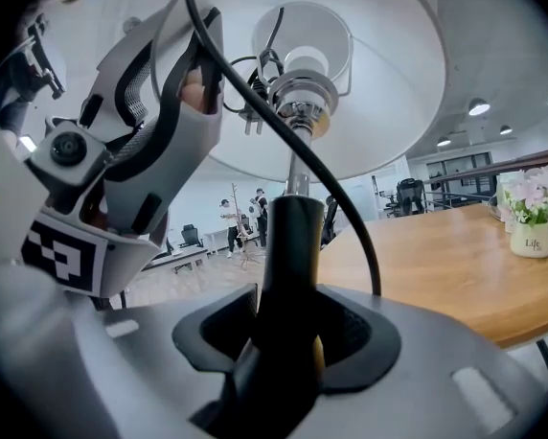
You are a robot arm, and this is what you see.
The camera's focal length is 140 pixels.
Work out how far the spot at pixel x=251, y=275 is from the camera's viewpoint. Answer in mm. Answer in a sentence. The z-distance from the camera to the spot at pixel x=251, y=275 is 2271 millimetres.
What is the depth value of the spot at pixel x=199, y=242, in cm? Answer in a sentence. The z-distance from the camera to the spot at pixel x=199, y=242 is 394 centimetres.
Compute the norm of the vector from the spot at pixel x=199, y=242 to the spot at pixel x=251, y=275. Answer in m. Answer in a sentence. Measured point to point, the spot at pixel x=199, y=242 and the spot at pixel x=251, y=275 are 2.43 metres apart.
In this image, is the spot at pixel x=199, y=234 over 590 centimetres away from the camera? No
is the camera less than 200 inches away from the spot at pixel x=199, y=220 Yes
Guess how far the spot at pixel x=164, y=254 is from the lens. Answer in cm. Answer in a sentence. The range from the camera to the spot at pixel x=164, y=254 is 112 centimetres.
